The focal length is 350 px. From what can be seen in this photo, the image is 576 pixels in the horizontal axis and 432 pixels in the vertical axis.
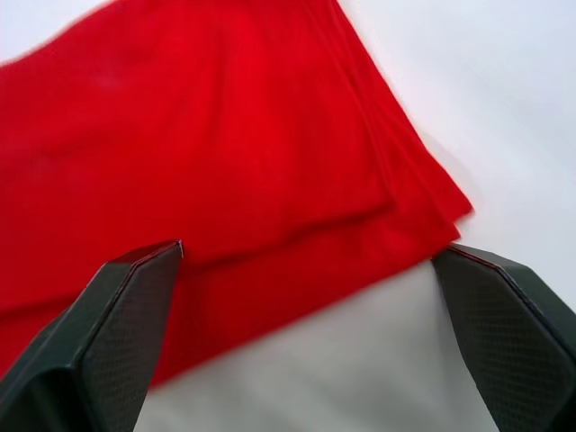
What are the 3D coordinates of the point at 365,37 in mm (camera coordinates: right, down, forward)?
(26, -59, 118)

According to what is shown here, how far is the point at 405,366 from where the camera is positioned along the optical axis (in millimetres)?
91

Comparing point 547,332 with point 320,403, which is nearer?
point 547,332

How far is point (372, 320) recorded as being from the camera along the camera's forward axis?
3.69 inches

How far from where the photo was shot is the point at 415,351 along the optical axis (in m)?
0.091

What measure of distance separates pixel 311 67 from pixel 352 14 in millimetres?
25

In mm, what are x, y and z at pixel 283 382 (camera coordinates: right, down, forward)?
(-1, 45, 94)

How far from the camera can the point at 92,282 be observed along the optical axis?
0.068 meters

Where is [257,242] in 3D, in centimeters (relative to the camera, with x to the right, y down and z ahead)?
(-0.8, 0.8, 9.8)

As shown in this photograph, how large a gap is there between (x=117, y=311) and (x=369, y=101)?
0.088 metres

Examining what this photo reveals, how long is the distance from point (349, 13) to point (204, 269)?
0.326ft

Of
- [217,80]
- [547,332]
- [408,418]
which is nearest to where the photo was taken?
[547,332]

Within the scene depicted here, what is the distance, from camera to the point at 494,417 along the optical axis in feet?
0.237

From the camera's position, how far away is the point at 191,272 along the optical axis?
0.330ft

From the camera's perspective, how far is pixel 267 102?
11.6 cm

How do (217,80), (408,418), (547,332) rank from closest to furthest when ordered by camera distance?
(547,332) < (408,418) < (217,80)

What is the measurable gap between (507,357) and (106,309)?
76 millimetres

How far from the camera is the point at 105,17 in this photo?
15.2 cm

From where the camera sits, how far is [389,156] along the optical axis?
9.9 cm

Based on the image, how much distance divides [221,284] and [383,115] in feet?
0.223

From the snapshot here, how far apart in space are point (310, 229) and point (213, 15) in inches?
3.74

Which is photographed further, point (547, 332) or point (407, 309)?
point (407, 309)

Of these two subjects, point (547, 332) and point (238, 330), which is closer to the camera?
point (547, 332)
